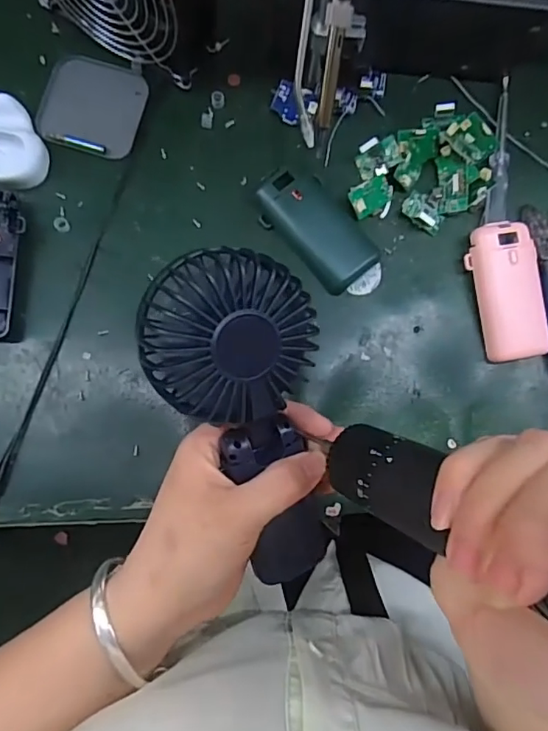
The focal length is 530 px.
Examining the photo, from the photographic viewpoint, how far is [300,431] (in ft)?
0.918

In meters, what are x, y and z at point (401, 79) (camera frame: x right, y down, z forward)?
(0.092, -0.207, 0.382)

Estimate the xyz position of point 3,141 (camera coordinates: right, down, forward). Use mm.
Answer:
(-177, -146, 344)

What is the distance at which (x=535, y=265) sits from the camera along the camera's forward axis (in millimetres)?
360

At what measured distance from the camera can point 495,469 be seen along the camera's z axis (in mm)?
166

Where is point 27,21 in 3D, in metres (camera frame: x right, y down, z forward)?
(-0.170, -0.238, 0.365)

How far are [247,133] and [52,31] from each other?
0.153 meters

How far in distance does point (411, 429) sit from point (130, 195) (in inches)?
9.83

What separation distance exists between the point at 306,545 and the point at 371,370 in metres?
0.123

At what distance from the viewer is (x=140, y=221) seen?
14.11 inches

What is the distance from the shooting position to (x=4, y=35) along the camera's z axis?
36.4cm

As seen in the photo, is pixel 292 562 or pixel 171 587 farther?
pixel 292 562

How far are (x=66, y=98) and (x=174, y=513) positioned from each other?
0.954 feet

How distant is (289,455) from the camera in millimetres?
277

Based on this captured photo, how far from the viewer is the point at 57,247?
0.350m

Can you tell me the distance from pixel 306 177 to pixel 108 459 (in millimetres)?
229

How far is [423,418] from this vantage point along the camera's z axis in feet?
1.178

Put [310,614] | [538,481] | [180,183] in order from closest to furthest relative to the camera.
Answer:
[538,481] < [310,614] < [180,183]

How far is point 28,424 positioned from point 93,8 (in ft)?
0.872

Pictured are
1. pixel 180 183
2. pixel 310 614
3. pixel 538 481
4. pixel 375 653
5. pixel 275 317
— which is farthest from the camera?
pixel 180 183

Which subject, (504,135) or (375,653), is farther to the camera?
(504,135)

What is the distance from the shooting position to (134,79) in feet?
1.213

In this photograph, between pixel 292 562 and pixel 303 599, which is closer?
pixel 292 562
